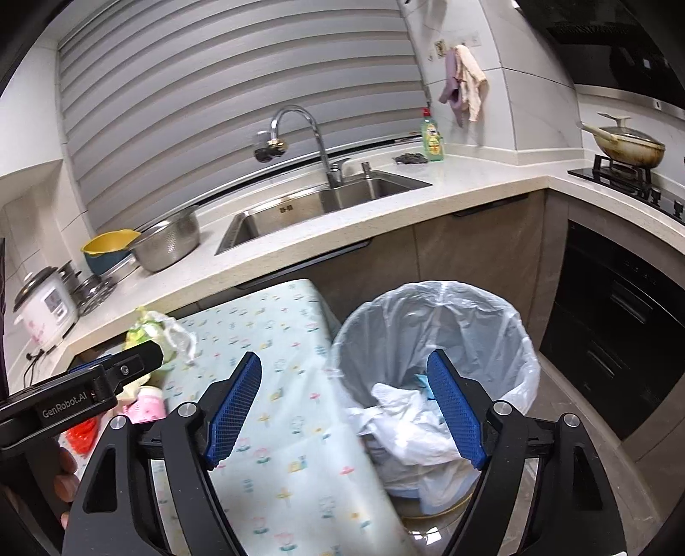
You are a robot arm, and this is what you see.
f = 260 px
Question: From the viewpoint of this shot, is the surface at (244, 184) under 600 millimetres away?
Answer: no

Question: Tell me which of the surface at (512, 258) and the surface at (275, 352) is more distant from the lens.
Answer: the surface at (512, 258)

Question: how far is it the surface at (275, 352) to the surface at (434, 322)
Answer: approx. 252 millimetres

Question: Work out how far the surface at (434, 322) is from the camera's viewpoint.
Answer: approx. 412 millimetres

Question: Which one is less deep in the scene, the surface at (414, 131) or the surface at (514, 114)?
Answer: the surface at (514, 114)

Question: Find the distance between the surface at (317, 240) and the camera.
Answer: approx. 508 millimetres

